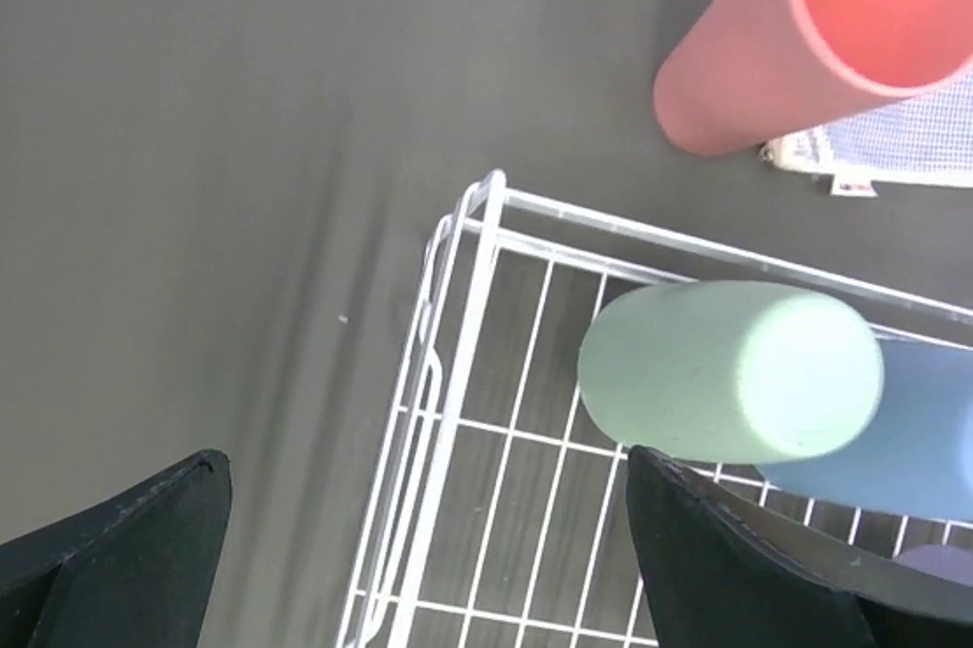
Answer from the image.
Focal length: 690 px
1. Robot, how far forward along the tool axis is the light blue cup at pixel (x=909, y=464) from your fingertips, in millimeters? A rough figure will do. Spell it out.
Fifty-three millimetres
2. Please report the left/right offset of the dish rack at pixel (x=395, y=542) from the gripper. Report lengths in millimeters. A rough figure will do. Spell it out.
Fourteen millimetres to the left
3. How far does the camera sit from the dish rack, in millimeters? A rough figure will do. Spell it out.
Three hundred twenty-nine millimetres
4. For alignment with the light blue cup at pixel (x=909, y=464), what lateral step should the arm take, in millimeters? A rough figure will do. Spell it out.
One hundred seventy-three millimetres to the right
